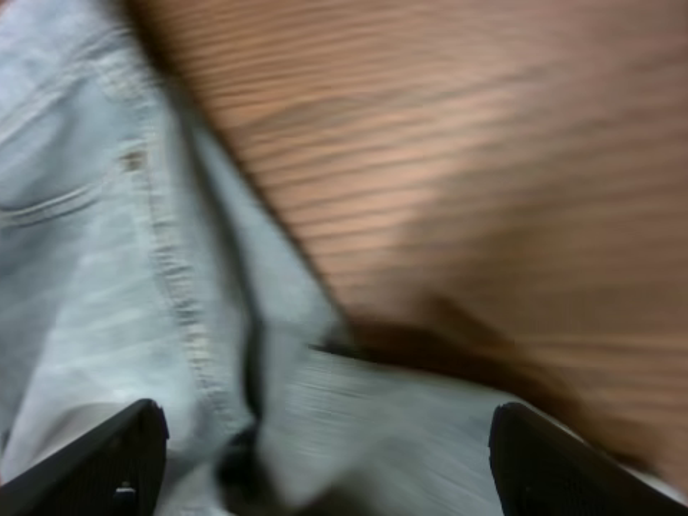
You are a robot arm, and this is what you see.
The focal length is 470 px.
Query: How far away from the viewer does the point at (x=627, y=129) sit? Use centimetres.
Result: 19.3 centimeters
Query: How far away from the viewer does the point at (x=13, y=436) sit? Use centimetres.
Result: 27.0 centimeters
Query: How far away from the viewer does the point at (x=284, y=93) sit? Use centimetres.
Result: 22.8 centimeters
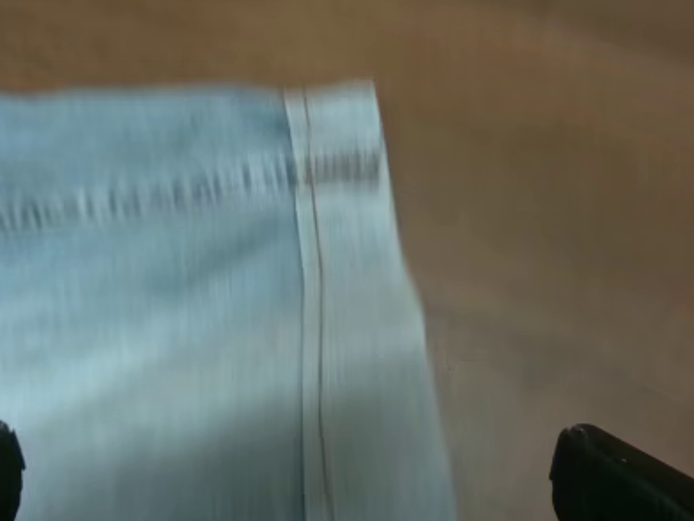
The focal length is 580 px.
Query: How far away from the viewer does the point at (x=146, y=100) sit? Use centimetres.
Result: 24.6 centimeters
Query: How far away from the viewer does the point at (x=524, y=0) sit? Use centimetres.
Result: 28.7 centimeters
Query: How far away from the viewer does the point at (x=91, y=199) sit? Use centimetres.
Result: 22.4 centimeters
